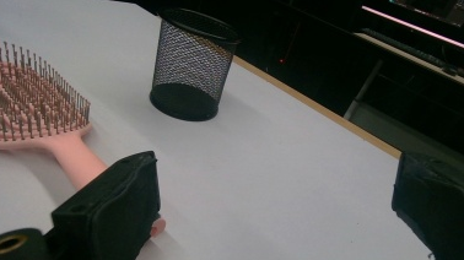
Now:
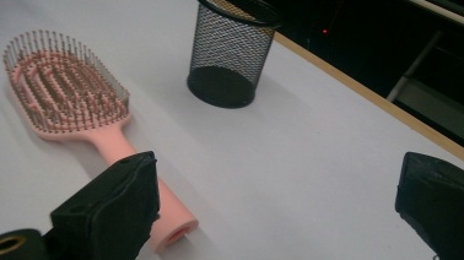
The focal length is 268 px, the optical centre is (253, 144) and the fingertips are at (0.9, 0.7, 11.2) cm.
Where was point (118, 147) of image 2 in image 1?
[80, 155]
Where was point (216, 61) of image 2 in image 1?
[179, 79]
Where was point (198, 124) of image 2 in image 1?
[162, 135]
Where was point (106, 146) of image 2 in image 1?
[65, 153]
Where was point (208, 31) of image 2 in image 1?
[170, 48]
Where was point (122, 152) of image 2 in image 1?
[84, 160]
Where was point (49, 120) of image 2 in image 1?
out of view
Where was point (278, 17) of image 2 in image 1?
[237, 36]
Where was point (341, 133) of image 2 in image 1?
[303, 144]
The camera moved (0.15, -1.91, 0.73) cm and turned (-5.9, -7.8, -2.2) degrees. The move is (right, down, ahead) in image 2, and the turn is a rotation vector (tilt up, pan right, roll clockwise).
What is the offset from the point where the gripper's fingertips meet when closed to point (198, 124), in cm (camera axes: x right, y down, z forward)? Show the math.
Same point in image 1: (162, 135)
Lens distortion: small
Without the rotation = (162, 135) rotated by (5.9, 7.8, 2.2) degrees = (201, 105)
Disparity in y = 105 − 124 = -19 px
Pixels from centre = 105 − 144 = -39 px
Depth = (focal length × move down − pixels from centre × move ahead) ÷ disparity = (268 × (-1.91) − (-39) × 0.73) ÷ (-19) = (-511.88 − (-28.47)) ÷ (-19) = -483.41 ÷ (-19) = 25.4 cm
Right of the camera = (x − centre x) × depth ÷ focal length = (198 − 253) × 25.4 ÷ 268 = -5.2 cm
Down from the camera = (y − centre y) × depth ÷ focal length = (124 − 144) × 25.4 ÷ 268 = -1.9 cm
From the fingertips = (right, down, depth) − fingertips = (-5.2, -1.9, 25.4) − (0.9, 0.7, 11.2) = (-6.1, -2.6, 14.2) cm
Between the fingers? no
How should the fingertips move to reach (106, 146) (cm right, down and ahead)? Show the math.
Same point in image 1: (65, 153)
Lens distortion: small
Without the rotation = (65, 153) rotated by (5.9, 7.8, 2.2) degrees = (115, 120)
Disparity in y = 120 − 146 = -26 px
Pixels from centre = 120 − 144 = -24 px
Depth = (focal length × move down − pixels from centre × move ahead) ÷ disparity = (268 × (-1.91) − (-24) × 0.73) ÷ (-26) = (-511.88 − (-17.52)) ÷ (-26) = -494.36 ÷ (-26) = 19.0 cm
Right of the camera = (x − centre x) × depth ÷ focal length = (106 − 253) × 19.0 ÷ 268 = -10.4 cm
Down from the camera = (y − centre y) × depth ÷ focal length = (146 − 144) × 19.0 ÷ 268 = 0.1 cm
From the fingertips = (right, down, depth) − fingertips = (-10.4, 0.1, 19.0) − (0.9, 0.7, 11.2) = (-11.3, -0.6, 7.8) cm
Between the fingers? no
